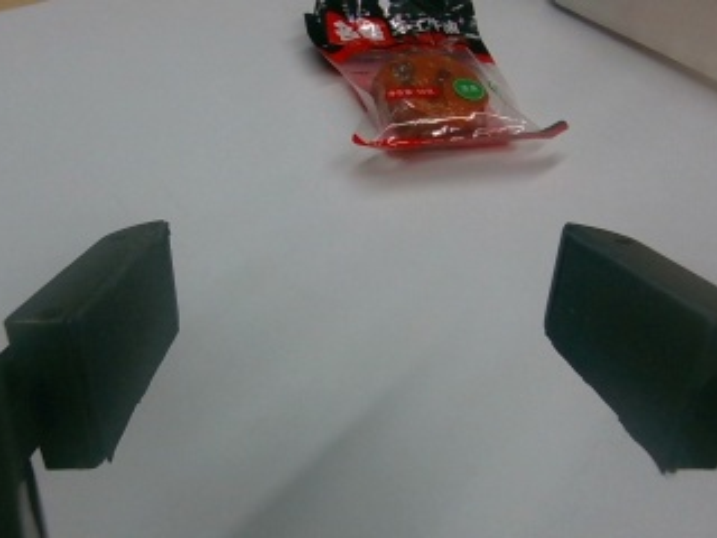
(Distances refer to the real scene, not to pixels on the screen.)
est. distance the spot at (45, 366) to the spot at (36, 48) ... 27.2 centimeters
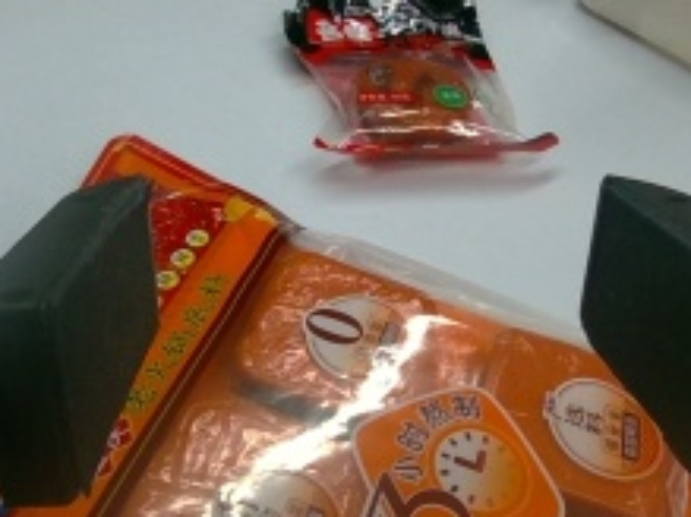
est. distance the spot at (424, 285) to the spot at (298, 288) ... 5.7 centimeters
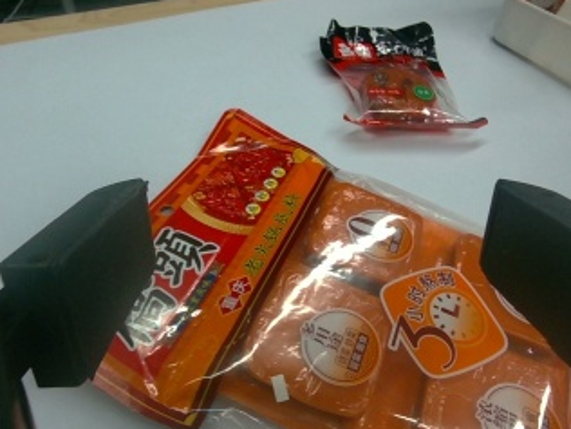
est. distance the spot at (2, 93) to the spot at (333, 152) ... 24.2 centimeters
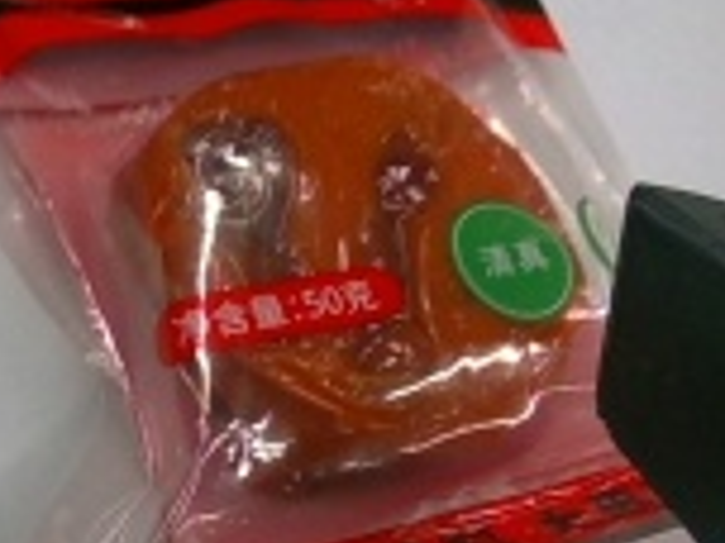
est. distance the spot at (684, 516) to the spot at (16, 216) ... 9.2 centimeters
